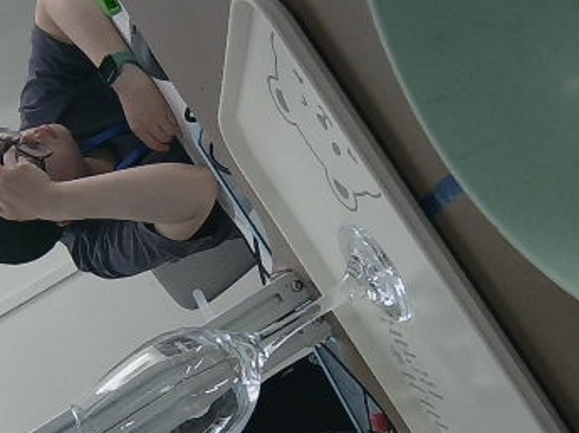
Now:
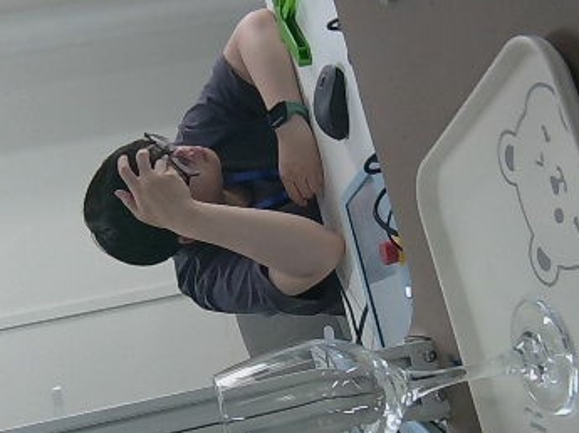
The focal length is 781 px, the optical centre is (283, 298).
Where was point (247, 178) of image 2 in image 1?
[105, 139]
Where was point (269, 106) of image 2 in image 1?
[97, 63]
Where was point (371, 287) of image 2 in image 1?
[248, 216]
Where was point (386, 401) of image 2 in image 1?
[242, 368]
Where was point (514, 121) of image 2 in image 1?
[271, 67]
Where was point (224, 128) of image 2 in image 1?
[64, 97]
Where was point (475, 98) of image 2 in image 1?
[231, 52]
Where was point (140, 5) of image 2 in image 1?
out of view
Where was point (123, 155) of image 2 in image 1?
out of view
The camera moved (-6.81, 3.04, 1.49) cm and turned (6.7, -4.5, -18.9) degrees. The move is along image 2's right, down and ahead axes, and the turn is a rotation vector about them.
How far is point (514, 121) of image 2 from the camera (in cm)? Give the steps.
In image 1: (271, 67)
Lens distortion: small
Without the rotation = (271, 67) rotated by (-6.7, 4.5, 18.9) degrees = (390, 179)
Parallax in x = 390 - 514 = -124 px
Pixels from centre = 390 - 283 = 107 px
Depth = (focal length * move right - pixels from centre * move ahead) / parallax = (781 * (-6.81) - 107 * 1.49) / (-124) = (-5318.61 - 159.43) / (-124) = -5478.04 / (-124) = 44.2 cm
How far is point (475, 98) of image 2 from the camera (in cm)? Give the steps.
In image 1: (231, 52)
Lens distortion: small
Without the rotation = (231, 52) rotated by (-6.7, 4.5, 18.9) degrees = (357, 154)
Parallax in x = 357 - 475 = -118 px
Pixels from centre = 357 - 283 = 74 px
Depth = (focal length * move right - pixels from centre * move ahead) / parallax = (781 * (-6.81) - 74 * 1.49) / (-118) = (-5318.61 - 110.26) / (-118) = -5428.87 / (-118) = 46.0 cm
